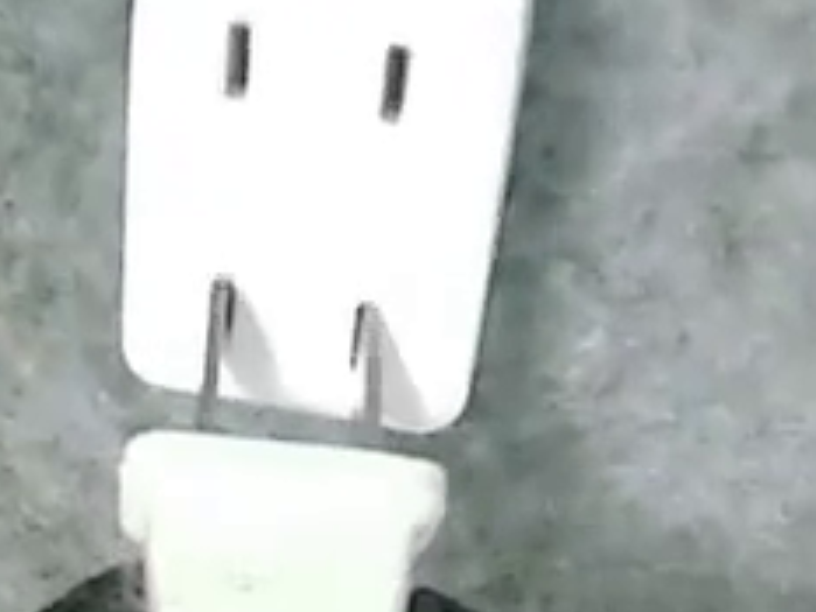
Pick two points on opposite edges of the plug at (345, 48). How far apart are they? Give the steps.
Physical size ≈ 3.0 cm
Edge pixels: (131, 18), (520, 73)
Apparent size = √((520 - 131)² + (73 - 18)²) = 393 px
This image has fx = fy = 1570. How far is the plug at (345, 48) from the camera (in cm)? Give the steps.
Distance from the camera = focal length · physical size / apparent size = 1570 · 3.0 / 393 = 12.0 cm
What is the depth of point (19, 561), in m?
0.172
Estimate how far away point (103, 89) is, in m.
0.142
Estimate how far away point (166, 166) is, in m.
0.124
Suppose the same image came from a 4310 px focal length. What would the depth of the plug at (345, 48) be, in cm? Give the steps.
Distance from the camera = focal length · physical size / apparent size = 4310 · 3.0 / 393 = 32.9 cm
